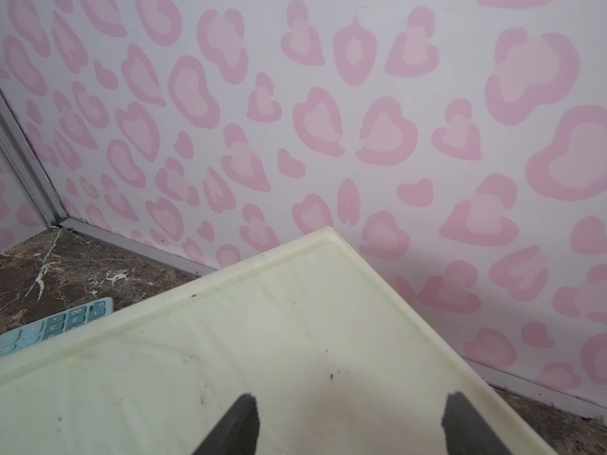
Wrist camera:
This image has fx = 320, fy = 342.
Say the depth of the point at column 221, row 157. In centimeters, please.

41.9 centimetres

Where along the depth axis is the point at column 395, row 154, counting from the camera (centimeters)?

30.2 centimetres

Less than 30 centimetres from the camera: is that where the point at column 191, row 62 is? (Y/N)

N

How far from the point at column 221, row 157 is the point at column 290, row 158 (centimeters)?

10.3 centimetres

From where this photo was taken, how far away is the point at column 78, row 311 (centimeters)?

45.9 centimetres

depth from camera for the point at column 290, row 158
In centimeters, please.

36.6 centimetres

